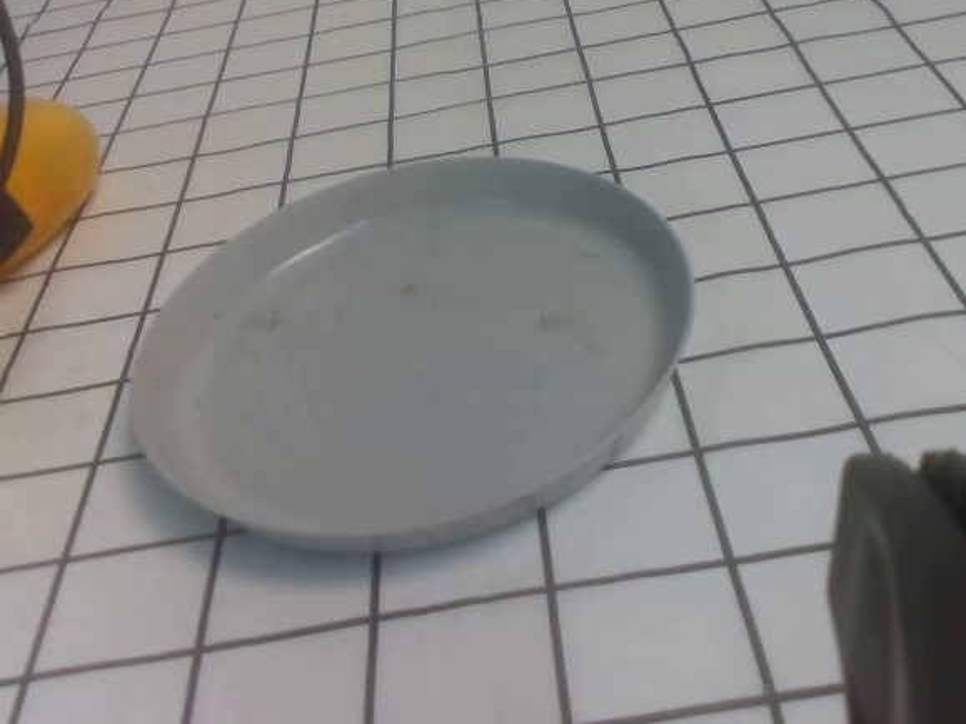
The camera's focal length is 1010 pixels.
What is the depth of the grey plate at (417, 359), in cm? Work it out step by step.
True span ≈ 19.4 cm
Opposite edges: (134, 427), (692, 287)
Apparent span = √((692 − 134)² + (427 − 287)²) = 575 px
Distance from the camera = focal length × true span / apparent span = 1010 × 19.4 / 575 = 34.1 cm
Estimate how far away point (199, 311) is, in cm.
39.5
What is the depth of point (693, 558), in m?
0.283
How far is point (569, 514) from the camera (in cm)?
30.3
